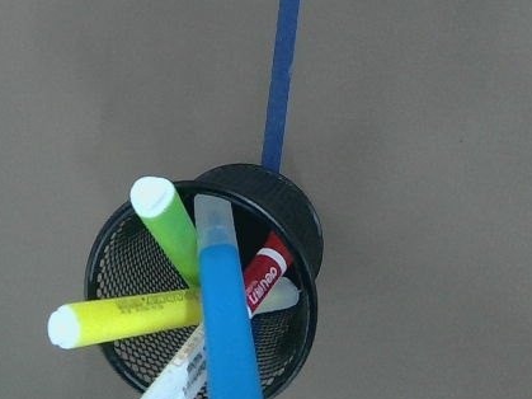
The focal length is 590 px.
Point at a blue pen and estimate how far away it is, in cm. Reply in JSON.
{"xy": [235, 389], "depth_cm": 16.6}
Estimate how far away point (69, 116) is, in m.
0.330
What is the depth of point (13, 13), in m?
0.334
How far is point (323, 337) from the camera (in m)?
0.302
